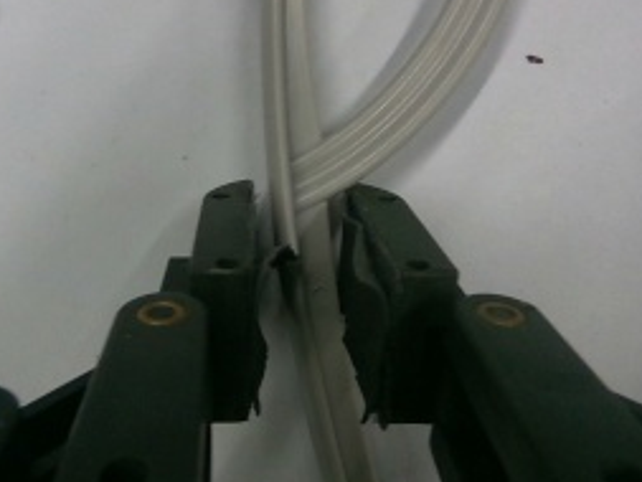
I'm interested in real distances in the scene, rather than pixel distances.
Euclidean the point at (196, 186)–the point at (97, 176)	2 centimeters
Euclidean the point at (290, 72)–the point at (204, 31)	2 centimeters
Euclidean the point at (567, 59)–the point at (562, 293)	5 centimeters
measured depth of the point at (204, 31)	11 centimeters
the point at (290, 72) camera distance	11 centimeters
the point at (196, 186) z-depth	11 centimeters
